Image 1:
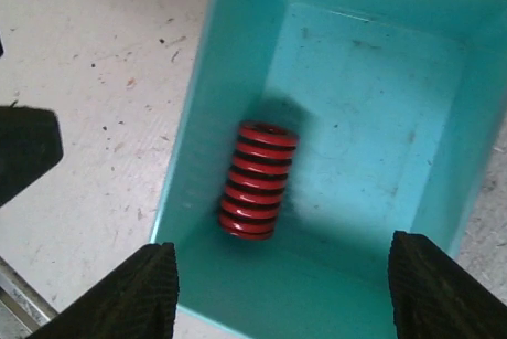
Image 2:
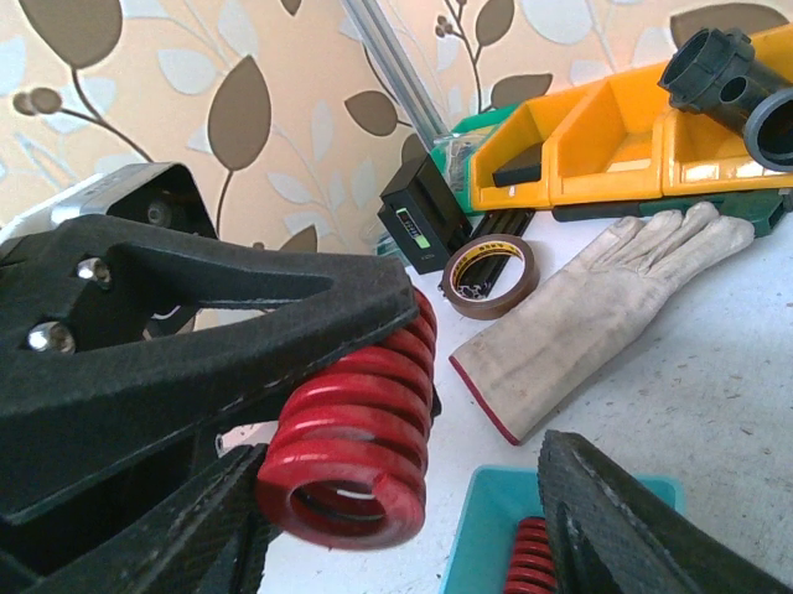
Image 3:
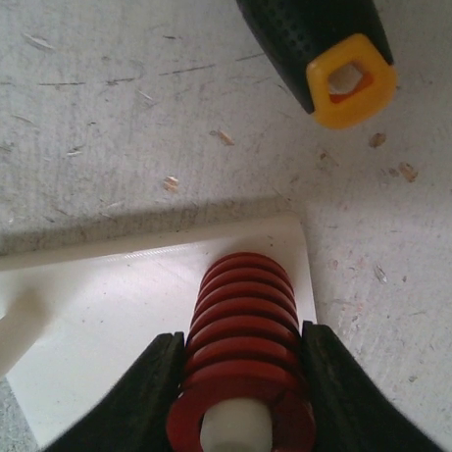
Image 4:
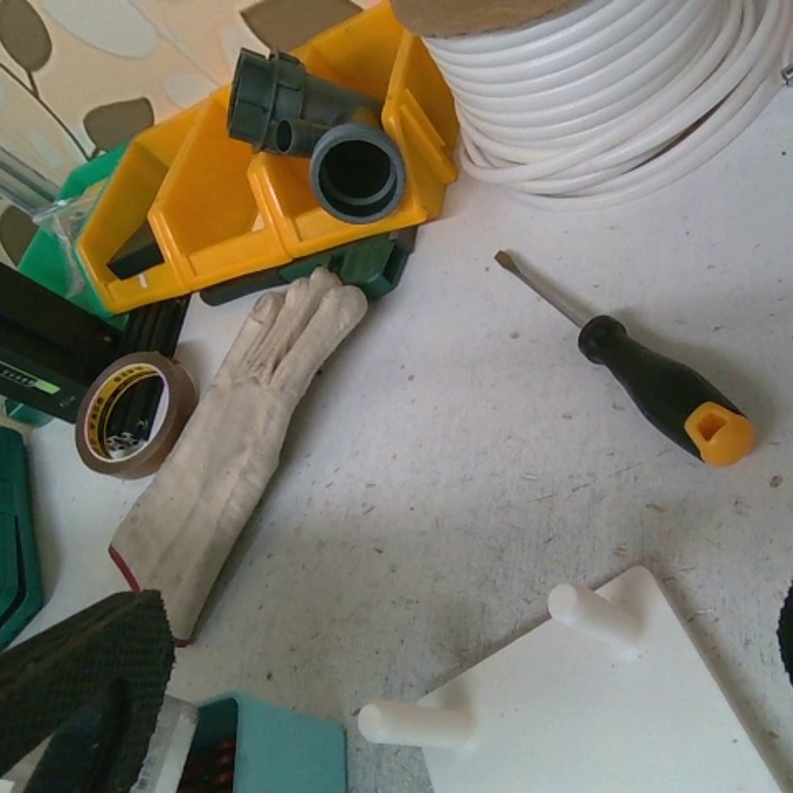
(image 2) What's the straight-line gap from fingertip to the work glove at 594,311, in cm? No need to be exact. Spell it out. Thirty-two centimetres.
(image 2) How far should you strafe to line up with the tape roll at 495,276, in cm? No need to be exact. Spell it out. Right by ten centimetres.
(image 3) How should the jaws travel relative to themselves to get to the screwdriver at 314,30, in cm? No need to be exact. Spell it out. Right by two centimetres; up by seven centimetres; forward by three centimetres.
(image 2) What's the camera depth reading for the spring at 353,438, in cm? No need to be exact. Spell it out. Eight centimetres.
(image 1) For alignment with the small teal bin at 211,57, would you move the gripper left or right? Left.
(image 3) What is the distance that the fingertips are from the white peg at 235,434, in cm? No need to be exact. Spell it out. Three centimetres.
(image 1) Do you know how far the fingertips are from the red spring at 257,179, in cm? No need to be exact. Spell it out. Ten centimetres.
